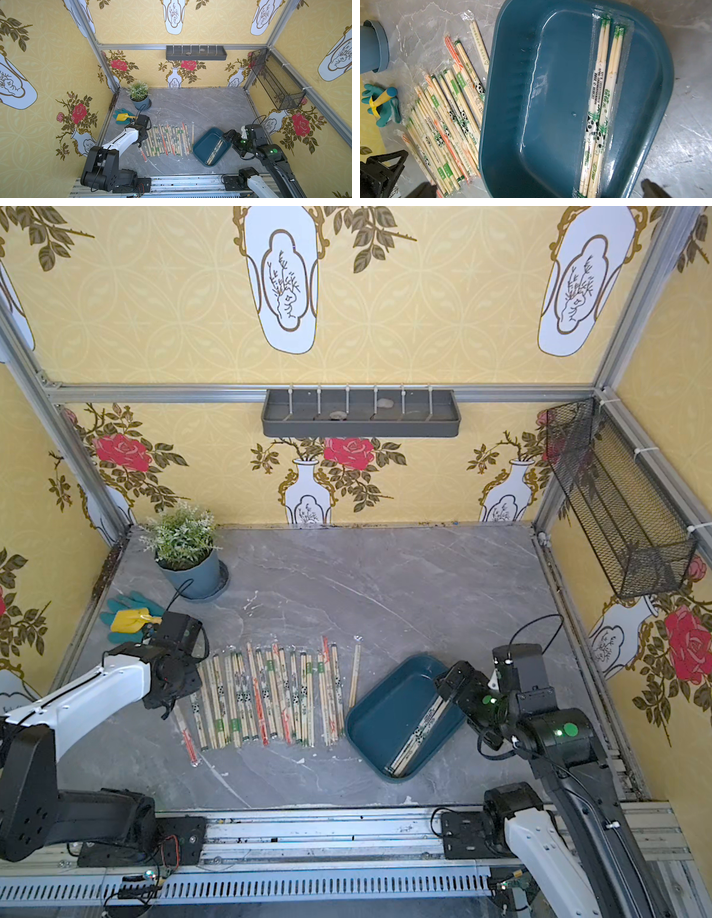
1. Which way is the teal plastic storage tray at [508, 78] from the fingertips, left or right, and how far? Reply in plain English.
2.7 centimeters left, more or less.
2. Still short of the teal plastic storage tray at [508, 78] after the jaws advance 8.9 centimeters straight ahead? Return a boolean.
True
